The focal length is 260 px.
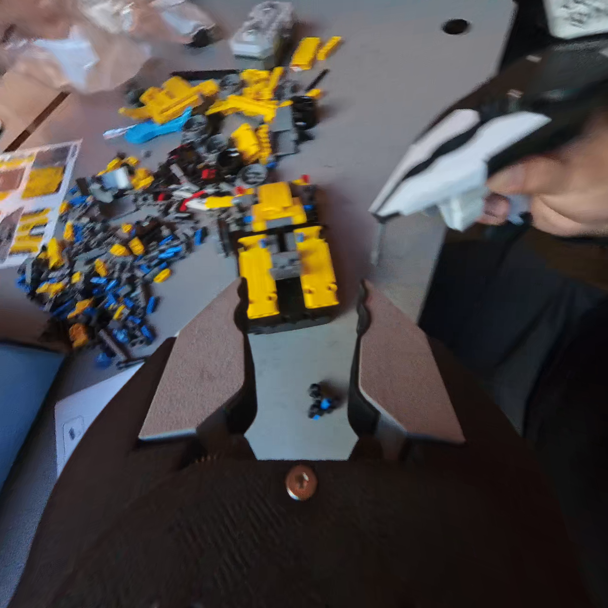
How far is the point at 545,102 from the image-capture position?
0.153 metres

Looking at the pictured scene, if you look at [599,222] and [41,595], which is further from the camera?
[599,222]

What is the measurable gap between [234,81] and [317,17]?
19.0 cm

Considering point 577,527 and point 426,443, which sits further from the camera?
point 577,527

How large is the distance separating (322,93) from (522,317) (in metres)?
0.365

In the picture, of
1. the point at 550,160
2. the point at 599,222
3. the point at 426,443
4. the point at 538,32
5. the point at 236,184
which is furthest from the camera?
the point at 538,32

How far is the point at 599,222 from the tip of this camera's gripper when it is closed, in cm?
23.4

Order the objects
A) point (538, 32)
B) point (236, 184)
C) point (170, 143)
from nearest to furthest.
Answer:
point (236, 184) < point (170, 143) < point (538, 32)

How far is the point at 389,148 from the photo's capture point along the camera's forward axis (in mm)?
284

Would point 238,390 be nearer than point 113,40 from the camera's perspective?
Yes

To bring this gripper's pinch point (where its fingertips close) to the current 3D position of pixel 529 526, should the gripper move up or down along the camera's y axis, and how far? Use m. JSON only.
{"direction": "down", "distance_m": 0.056}

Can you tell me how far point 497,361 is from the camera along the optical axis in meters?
0.285

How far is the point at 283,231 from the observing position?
0.221m

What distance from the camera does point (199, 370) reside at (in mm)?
78

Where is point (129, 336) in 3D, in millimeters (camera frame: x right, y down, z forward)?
(-165, 30, 240)

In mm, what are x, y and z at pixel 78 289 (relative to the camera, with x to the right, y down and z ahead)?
(-228, -15, 257)

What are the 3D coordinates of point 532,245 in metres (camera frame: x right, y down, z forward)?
(0.781, -0.201, 0.872)

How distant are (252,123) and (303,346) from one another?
0.293 meters

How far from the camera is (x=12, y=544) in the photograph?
196 mm

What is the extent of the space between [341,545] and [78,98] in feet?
2.003

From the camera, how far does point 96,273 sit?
0.268m

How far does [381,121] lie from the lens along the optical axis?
298 millimetres

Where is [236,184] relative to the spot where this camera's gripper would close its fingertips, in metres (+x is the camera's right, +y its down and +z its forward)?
(-0.077, -0.121, 0.138)

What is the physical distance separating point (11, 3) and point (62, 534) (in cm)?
53.1

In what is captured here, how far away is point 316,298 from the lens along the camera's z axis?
0.200 meters

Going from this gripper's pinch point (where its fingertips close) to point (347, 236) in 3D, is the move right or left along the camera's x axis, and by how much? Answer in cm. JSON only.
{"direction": "right", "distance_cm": 4.3}

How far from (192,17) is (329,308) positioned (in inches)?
20.07
